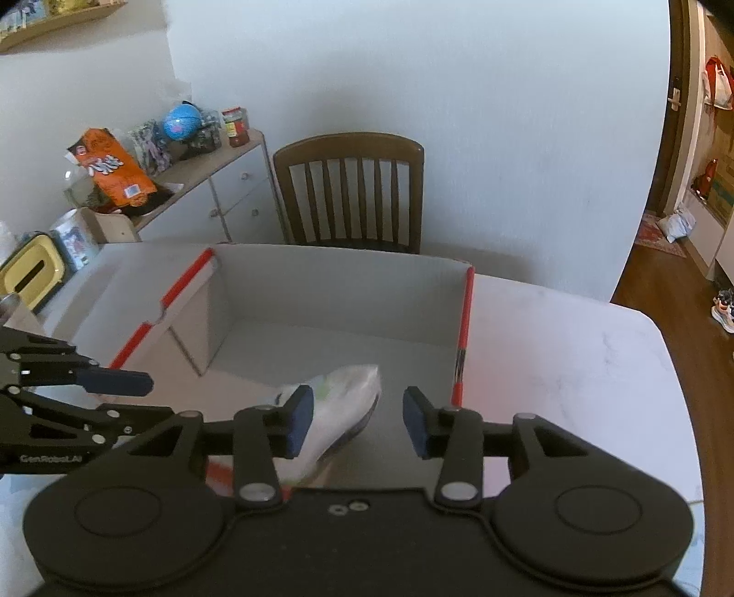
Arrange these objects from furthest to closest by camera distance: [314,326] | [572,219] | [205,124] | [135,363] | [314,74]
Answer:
1. [205,124]
2. [572,219]
3. [314,74]
4. [314,326]
5. [135,363]

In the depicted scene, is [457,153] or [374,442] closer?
[374,442]

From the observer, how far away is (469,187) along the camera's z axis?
968 mm

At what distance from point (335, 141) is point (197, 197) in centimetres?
42.7

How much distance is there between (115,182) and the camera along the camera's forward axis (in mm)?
605

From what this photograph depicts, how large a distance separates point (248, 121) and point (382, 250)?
65.3cm

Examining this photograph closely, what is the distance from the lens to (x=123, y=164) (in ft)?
1.848

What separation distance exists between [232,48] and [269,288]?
1004mm

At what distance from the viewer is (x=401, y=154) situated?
0.881 meters

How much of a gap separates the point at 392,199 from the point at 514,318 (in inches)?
28.96

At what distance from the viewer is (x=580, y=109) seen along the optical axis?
67.3 centimetres

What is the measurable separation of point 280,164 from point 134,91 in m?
0.621

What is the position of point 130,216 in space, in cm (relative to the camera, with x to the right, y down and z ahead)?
(-54.7, -23.3, 66.6)

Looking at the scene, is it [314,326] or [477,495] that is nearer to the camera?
[477,495]

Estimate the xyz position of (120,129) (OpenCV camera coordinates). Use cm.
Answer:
(-77.3, -59.7, 78.6)

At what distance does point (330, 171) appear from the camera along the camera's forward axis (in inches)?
40.00

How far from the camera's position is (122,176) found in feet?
1.947

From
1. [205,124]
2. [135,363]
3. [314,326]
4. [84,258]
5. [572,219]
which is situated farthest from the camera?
[205,124]

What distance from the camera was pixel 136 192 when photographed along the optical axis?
636 mm

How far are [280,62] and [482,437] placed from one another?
1.142 metres

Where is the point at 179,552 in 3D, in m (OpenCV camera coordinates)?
(-0.027, 0.036, 0.037)

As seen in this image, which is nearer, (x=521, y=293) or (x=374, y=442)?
(x=374, y=442)

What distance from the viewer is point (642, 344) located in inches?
12.59
